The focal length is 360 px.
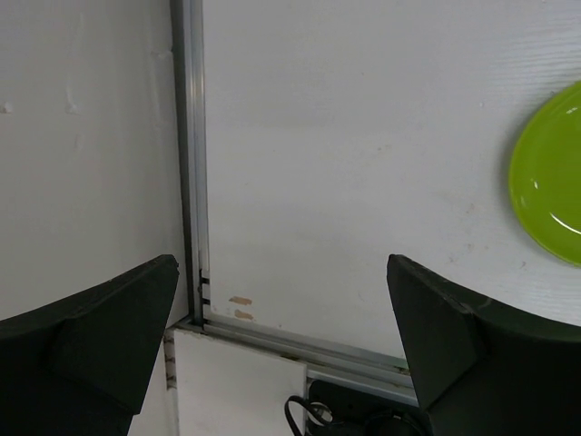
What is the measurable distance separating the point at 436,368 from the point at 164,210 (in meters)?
0.436

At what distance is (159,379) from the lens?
49.7cm

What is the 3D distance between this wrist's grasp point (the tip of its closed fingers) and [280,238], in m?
0.244

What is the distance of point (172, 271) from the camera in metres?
0.144

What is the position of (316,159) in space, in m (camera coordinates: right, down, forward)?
(0.023, -0.064, 0.360)

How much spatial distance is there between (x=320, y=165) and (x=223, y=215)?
134mm

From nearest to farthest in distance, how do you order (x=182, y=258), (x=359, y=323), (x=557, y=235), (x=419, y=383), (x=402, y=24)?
(x=419, y=383) < (x=557, y=235) < (x=402, y=24) < (x=359, y=323) < (x=182, y=258)

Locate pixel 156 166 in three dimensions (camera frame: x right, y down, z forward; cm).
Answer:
(-17.5, -7.2, 45.3)

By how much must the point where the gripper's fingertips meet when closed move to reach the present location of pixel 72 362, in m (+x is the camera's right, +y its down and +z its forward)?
(-0.044, 0.015, -0.071)

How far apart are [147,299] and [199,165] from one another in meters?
0.359

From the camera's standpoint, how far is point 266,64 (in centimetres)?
36.2

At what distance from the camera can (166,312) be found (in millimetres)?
136

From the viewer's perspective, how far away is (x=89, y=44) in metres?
0.352

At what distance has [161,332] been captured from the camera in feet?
0.430

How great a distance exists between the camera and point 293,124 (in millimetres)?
362

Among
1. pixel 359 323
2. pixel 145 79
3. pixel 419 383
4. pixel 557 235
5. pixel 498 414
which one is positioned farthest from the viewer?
pixel 145 79

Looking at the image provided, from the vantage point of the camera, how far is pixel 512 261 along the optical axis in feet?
1.001

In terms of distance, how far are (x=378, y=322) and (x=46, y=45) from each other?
407mm

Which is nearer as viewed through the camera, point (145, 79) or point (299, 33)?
point (299, 33)

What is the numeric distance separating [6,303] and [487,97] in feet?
1.461

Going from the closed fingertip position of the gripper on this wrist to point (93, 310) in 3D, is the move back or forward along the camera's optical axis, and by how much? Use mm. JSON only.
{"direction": "back", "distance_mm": 61}

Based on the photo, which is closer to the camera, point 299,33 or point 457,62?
point 457,62

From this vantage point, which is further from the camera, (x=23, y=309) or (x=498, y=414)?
(x=23, y=309)

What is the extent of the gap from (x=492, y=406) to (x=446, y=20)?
1.017 ft

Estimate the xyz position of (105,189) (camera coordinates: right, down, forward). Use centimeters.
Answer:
(-20.5, -3.7, 38.7)

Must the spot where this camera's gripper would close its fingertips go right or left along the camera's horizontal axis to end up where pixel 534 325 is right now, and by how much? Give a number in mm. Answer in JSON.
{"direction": "right", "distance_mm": 56}

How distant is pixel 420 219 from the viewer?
330 mm
